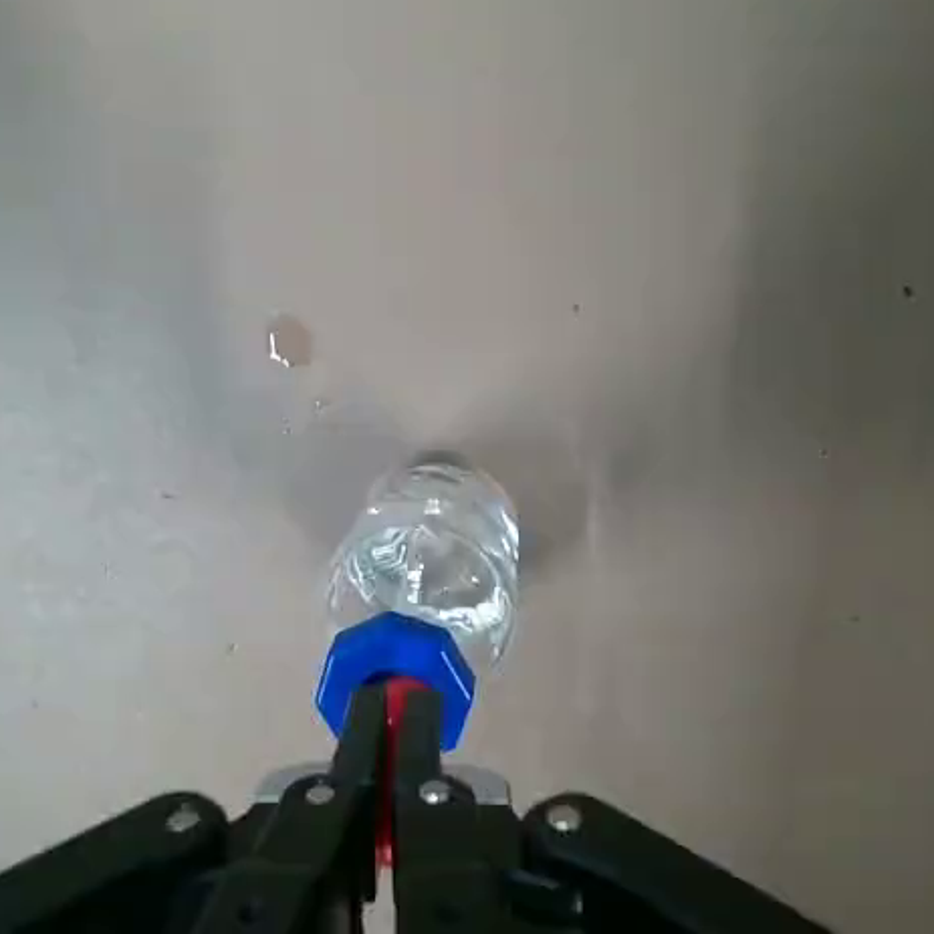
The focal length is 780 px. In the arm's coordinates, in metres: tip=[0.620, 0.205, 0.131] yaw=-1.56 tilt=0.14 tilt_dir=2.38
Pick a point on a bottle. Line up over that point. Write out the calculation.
Bottle: at (428, 551)
Going straight down, the gripper lands at: (413, 677)
Error right in the image ≈ -0.001 m
Error up in the image ≈ 0.016 m
Image right, in the arm's axes = (cos(yaw), sin(yaw)) = (cos(-1.56), sin(-1.56)) = (0.011, -1.000)
Image up, in the arm's axes = (-sin(yaw), cos(yaw)) = (1.000, 0.011)
Move = error right * image right + error up * image up = -0.001 * (0.011, -1.000) + 0.016 * (1.000, 0.011) = (0.016, 0.001) m
New position = tip + move = (0.620, 0.205) + (0.016, 0.001) = (0.636, 0.206) m
Distance to move = sqrt(0.016^2 + 0.001^2) = 0.016 m
Lined up before the move (within 0.02 m)? 0.016 < 0.02, so yes
